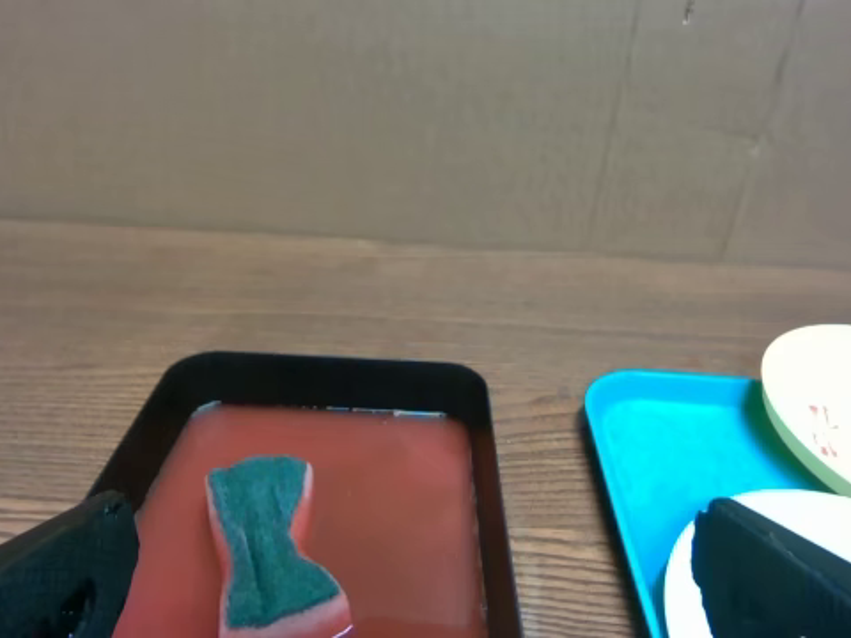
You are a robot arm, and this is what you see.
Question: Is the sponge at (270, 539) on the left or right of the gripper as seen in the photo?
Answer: left

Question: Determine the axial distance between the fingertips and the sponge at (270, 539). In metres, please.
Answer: 0.114 meters

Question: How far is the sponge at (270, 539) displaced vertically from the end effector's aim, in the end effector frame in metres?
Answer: down 0.126 meters

